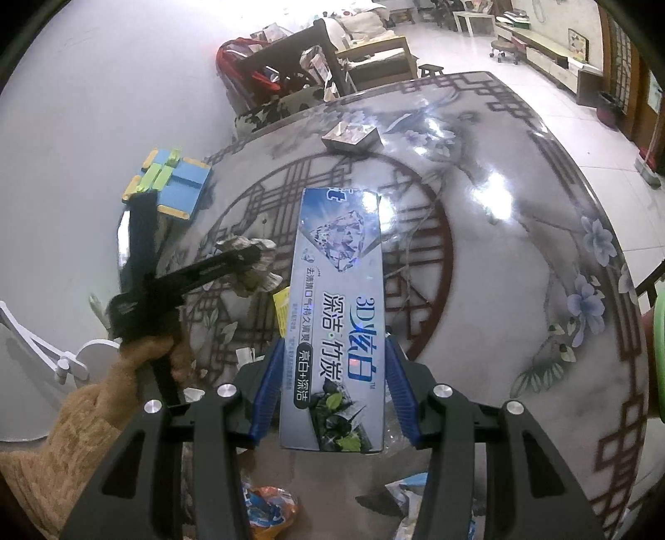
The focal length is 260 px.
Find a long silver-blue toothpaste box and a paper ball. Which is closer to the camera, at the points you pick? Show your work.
Long silver-blue toothpaste box: at (337, 316), depth: about 11.5 cm
Paper ball: at (254, 274), depth: about 27.3 cm
Compare the depths: 11.5 < 27.3
Closer: long silver-blue toothpaste box
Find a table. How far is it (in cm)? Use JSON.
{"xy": [520, 249], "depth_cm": 21.3}
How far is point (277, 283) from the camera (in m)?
0.301
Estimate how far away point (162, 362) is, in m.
0.174
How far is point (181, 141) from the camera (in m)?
0.633
